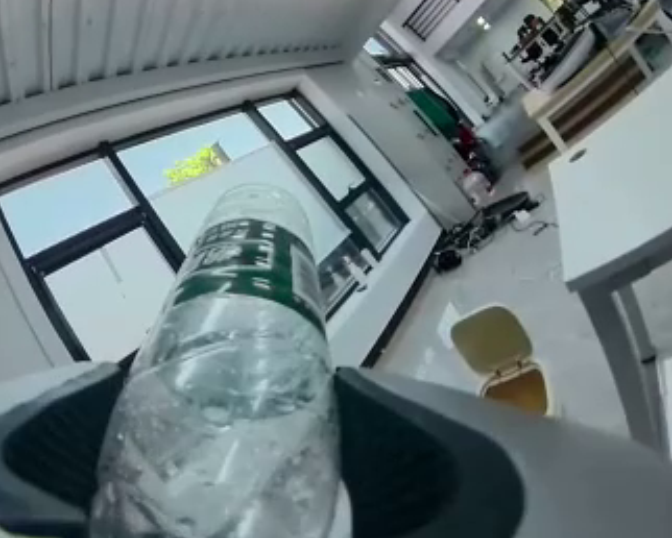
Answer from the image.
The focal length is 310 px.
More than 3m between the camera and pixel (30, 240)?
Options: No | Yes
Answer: No
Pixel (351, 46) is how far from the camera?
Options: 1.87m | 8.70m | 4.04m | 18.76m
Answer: 4.04m
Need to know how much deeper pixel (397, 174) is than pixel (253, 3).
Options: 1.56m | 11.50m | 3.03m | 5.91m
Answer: 1.56m
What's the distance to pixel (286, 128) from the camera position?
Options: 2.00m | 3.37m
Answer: 3.37m
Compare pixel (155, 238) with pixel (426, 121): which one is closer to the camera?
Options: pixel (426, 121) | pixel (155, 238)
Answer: pixel (155, 238)
